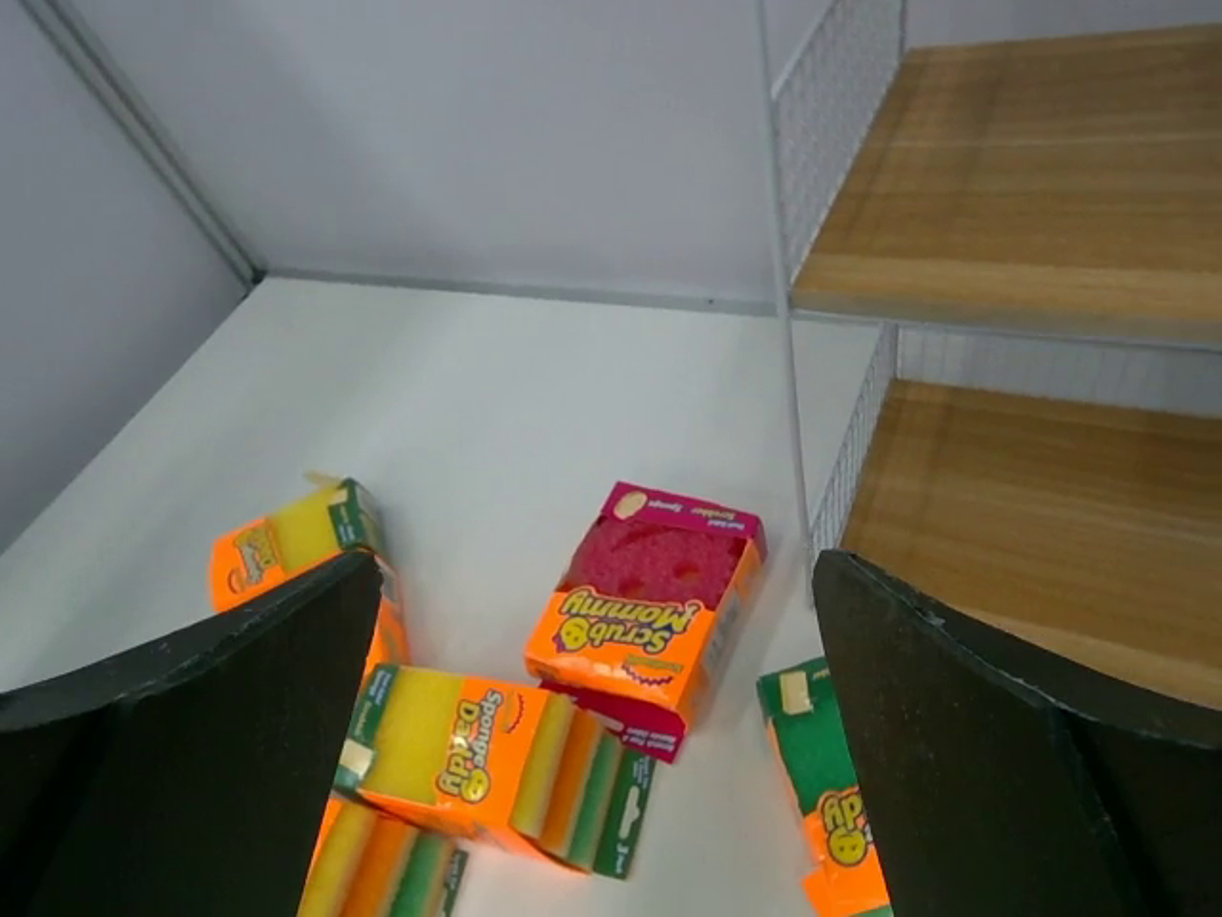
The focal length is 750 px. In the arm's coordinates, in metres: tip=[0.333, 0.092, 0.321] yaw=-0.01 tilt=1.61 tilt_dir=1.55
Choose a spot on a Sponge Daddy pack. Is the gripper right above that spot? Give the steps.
Sponge Daddy pack: pixel (634, 635)
Where the gripper would land: (751, 908)
Gap right in the image ≈ -0.045 m
Gap up in the image ≈ 0.134 m
Image right, in the arm's axes = (cos(yaw), sin(yaw)) = (cos(-0.01), sin(-0.01)) = (1.000, -0.010)
Image up, in the arm's axes = (-sin(yaw), cos(yaw)) = (0.010, 1.000)
Move = gap right * image right + gap up * image up = -0.045 * (1.000, -0.010) + 0.134 * (0.010, 1.000) = (-0.044, 0.134) m
Goal = tip + move = (0.333, 0.092) + (-0.044, 0.134) = (0.289, 0.226) m
Length of the move = sqrt((-0.044)^2 + 0.134^2) = 0.141 m
Lined up (within 0.02 m)? 0.141 >= 0.02, so no
